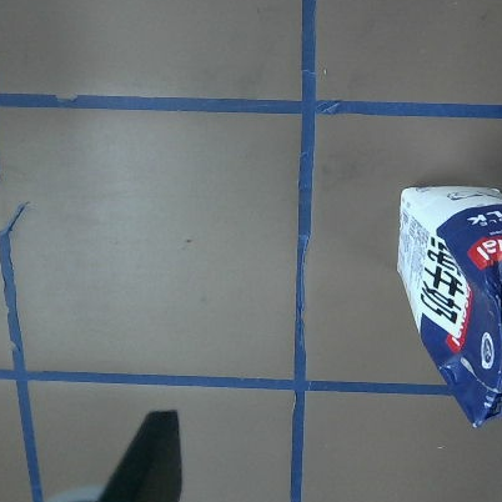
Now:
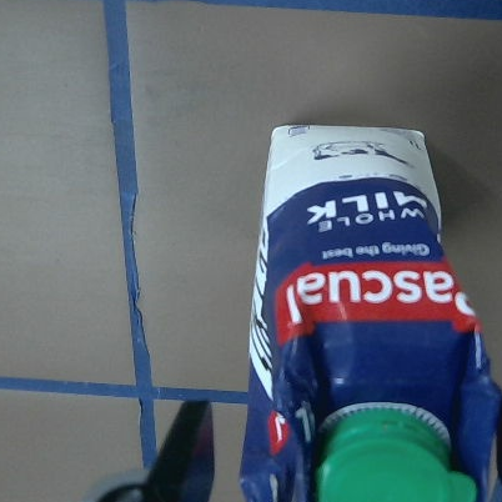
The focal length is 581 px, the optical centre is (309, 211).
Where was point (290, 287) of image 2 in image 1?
[478, 247]
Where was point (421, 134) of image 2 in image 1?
[497, 190]
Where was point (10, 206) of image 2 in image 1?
[223, 247]
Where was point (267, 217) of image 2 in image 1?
[437, 228]
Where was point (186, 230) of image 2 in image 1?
[340, 260]
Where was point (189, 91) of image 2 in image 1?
[350, 168]
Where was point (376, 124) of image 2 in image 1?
[468, 185]
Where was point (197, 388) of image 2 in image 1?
[338, 381]
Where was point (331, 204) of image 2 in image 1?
[481, 215]
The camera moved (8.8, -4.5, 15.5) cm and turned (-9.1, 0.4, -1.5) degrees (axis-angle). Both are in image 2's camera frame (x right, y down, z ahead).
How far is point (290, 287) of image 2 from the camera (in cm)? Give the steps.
In image 1: (478, 247)
Lens distortion: small
With the camera's turn undone = (478, 247) rotated by (9.1, -0.4, 1.5) degrees = (474, 159)
Parallax in x = 474 − 290 = 184 px
Pixels from centre = 474 − 309 = 165 px
Depth = (focal length × move right − pixels from centre × move ahead) ÷ parallax = (581 × 8.8 − 165 × 15.5) ÷ 184 = (5112.8 − 2557.5) ÷ 184 = 2555.3 ÷ 184 = 13.9 cm
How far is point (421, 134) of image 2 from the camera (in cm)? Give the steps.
In image 1: (497, 190)
Lens distortion: small
With the camera's turn undone = (497, 190) rotated by (9.1, -0.4, 1.5) degrees = (498, 101)
Parallax in x = 498 − 421 = 77 px
Pixels from centre = 498 − 309 = 189 px
Depth = (focal length × move right − pixels from centre × move ahead) ÷ parallax = (581 × 8.8 − 189 × 15.5) ÷ 77 = (5112.8 − 2929.5) ÷ 77 = 2183.3 ÷ 77 = 28.4 cm
